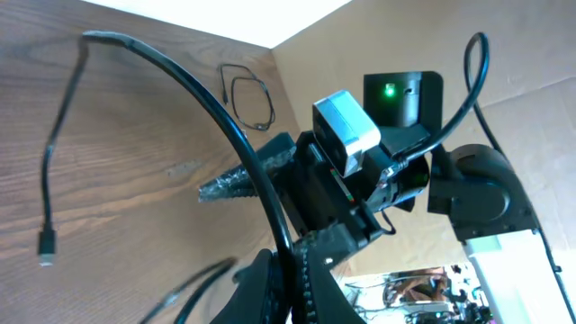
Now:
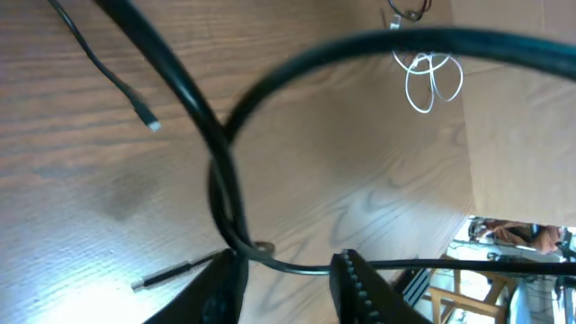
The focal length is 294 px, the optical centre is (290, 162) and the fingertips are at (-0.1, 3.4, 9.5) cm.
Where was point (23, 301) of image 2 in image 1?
out of view
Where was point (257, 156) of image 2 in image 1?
[121, 250]
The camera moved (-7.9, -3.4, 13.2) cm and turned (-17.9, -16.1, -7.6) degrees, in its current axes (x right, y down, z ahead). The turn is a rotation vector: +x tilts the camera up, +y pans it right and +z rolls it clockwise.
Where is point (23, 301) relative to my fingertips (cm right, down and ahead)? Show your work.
In image 1: out of view, so can't triangulate
Depth by eye ≈ 21.5 cm
Right of the camera ≈ -19.7 cm
Down from the camera ≈ 10.3 cm
Offset = (right, down, depth) - fingertips = (-19.7, 10.3, 21.5) - (-0.1, 3.4, 9.5) = (-19.6, 6.9, 12.0) cm
Would closing now pinch that exact spot? no
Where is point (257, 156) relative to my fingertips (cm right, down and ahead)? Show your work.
In image 1: (121, 250)
Lens distortion: small
Without the rotation = (121, 250) rotated by (17.9, 16.1, 7.6) degrees = (218, 136)
Disparity in x = 218 - 257 = -39 px
Pixels from centre = 218 - 290 = -72 px
Depth = (focal length * move right - pixels from centre * move ahead) / disparity = (294 * (-7.9) - (-72) * 13.2) / (-39) = (-2322.6 - (-950.4)) / (-39) = -1372.2 / (-39) = 35.2 cm
Right of the camera = (x - centre x) * depth / focal length = (257 - 290) * 35.2 / 294 = -4.0 cm
Down from the camera = (y - centre y) * depth / focal length = (156 - 162) * 35.2 / 294 = -0.7 cm
Offset = (right, down, depth) - fingertips = (-4.0, -0.7, 35.2) - (-0.1, 3.4, 9.5) = (-3.9, -4.1, 25.7) cm
Would closing now pinch that exact spot? no
